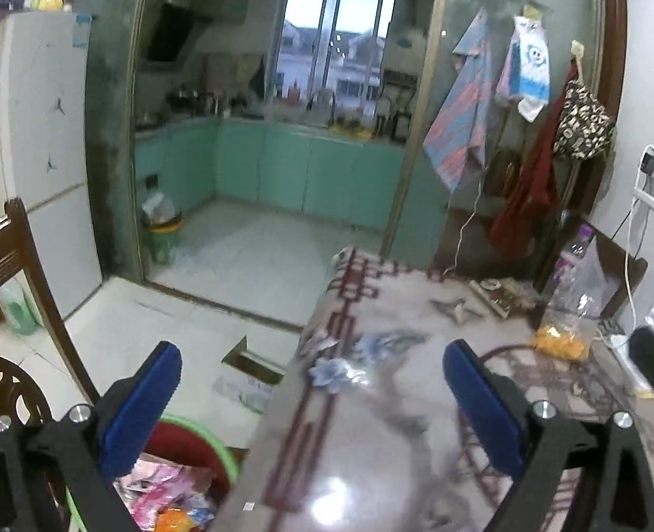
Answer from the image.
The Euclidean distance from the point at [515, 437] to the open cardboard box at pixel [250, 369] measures 1135mm.
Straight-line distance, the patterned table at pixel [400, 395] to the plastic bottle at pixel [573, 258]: 453mm.
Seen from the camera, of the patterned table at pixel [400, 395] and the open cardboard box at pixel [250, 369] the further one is the open cardboard box.
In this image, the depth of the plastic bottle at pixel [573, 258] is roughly 518mm.
